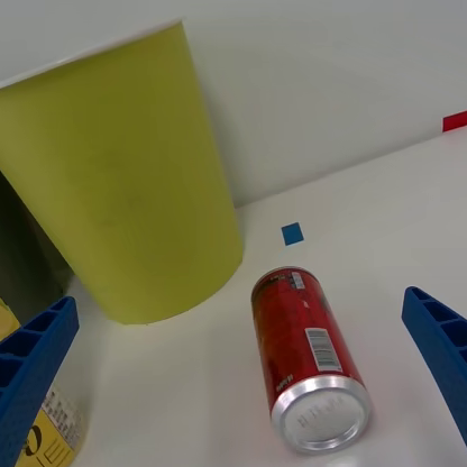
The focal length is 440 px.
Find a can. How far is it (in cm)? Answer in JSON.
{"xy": [307, 358], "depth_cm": 22.8}
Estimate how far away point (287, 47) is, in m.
0.482
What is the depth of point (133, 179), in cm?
33.4
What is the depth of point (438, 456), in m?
0.215
